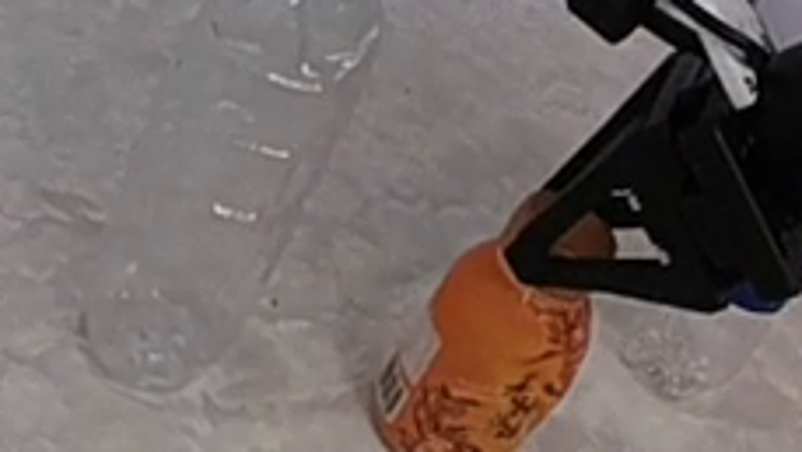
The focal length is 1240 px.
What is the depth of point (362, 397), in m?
0.510
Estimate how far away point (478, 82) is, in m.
0.766
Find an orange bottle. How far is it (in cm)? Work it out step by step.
Location: (488, 366)
Edges: (436, 299), (559, 398)
Size in the image = √((559 − 436)² + (398 − 299)²) = 158 px
Actual size ≈ 6.1 cm
Distance from the camera = focal length × actual size ÷ size in the image = 1240 × 6.1 ÷ 158 = 47.9 cm
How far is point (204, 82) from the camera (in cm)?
39.6
